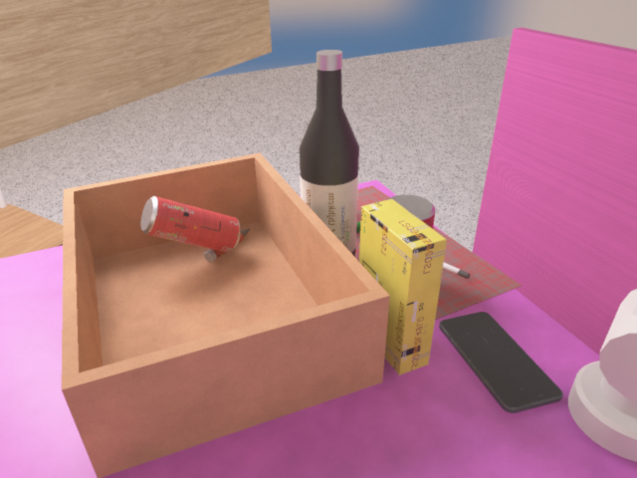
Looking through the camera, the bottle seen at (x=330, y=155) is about 605 millimetres away.
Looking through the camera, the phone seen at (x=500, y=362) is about 568 millimetres away.
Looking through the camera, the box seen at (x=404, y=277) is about 498 millimetres away.
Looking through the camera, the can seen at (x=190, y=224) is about 671 millimetres away.
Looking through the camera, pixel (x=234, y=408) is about 478 millimetres away.
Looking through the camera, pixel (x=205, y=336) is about 607 millimetres away.
